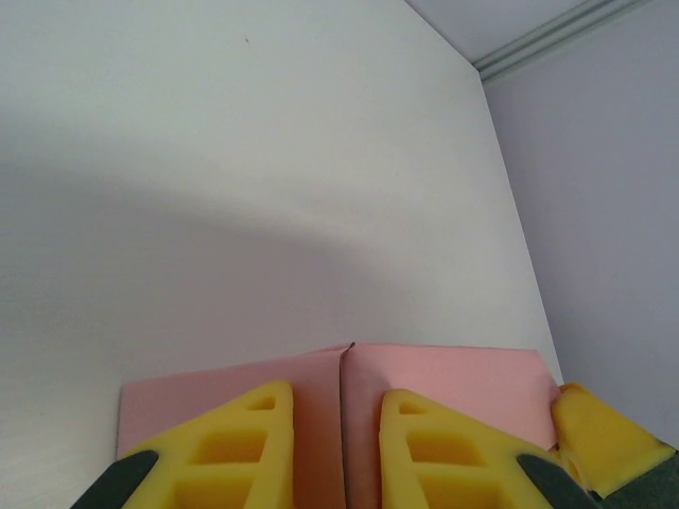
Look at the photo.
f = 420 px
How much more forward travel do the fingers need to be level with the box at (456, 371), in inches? 1.1 in
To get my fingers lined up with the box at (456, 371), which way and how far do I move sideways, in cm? 3.3 cm to the right
